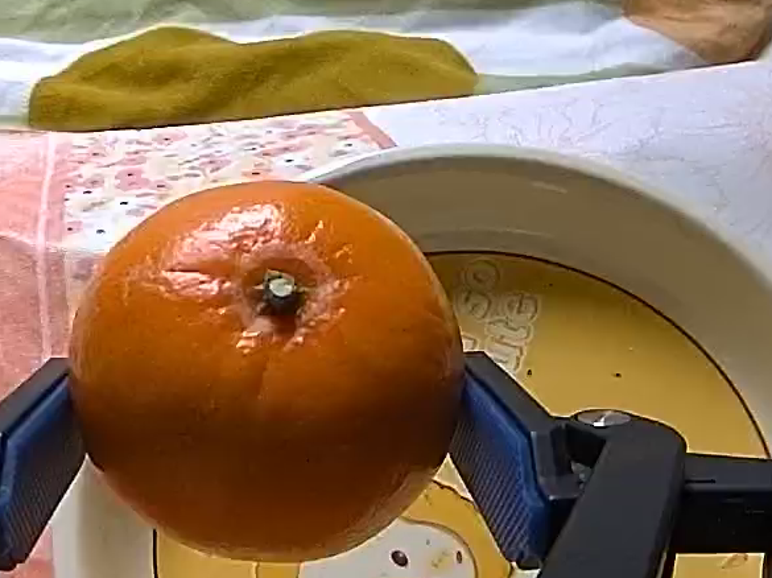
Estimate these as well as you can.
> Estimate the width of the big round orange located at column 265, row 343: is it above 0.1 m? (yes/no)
No.
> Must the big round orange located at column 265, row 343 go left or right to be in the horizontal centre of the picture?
Right.
